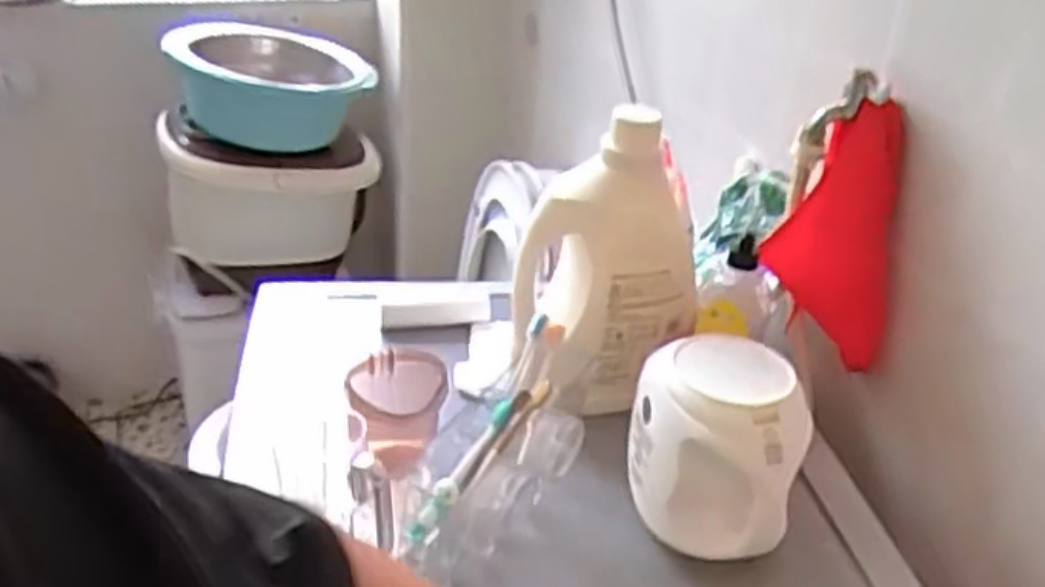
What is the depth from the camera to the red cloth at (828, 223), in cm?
104.0
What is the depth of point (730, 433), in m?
0.80
